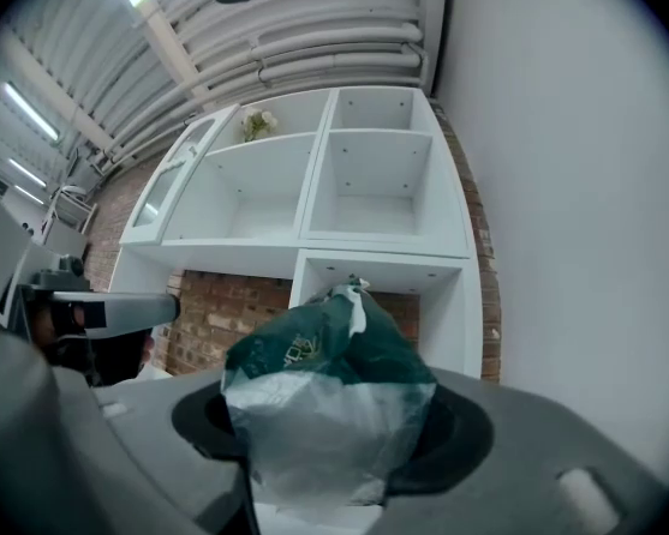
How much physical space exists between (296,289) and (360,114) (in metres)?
0.741

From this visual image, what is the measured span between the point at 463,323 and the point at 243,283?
0.701 metres

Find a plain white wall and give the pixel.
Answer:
[569, 226]

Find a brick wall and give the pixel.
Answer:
(228, 310)

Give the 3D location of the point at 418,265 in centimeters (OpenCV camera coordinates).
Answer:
(13.8, -0.3, 28.3)

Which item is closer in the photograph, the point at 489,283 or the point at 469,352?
the point at 469,352

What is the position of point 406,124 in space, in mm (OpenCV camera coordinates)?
(300, -590, 605)

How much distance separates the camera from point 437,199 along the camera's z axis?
0.384 m

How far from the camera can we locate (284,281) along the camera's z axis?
2.127 feet

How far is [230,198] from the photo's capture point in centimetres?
64.1

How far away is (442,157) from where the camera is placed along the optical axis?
0.345m

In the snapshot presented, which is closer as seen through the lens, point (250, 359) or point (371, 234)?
point (250, 359)

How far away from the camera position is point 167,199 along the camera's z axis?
1.343 ft

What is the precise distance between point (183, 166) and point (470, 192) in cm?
117.7

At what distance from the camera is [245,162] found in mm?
517

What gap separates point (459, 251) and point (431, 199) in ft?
0.692

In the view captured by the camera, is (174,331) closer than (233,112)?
No

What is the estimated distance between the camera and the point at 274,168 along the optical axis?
0.548m

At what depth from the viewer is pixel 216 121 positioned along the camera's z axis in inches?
21.06
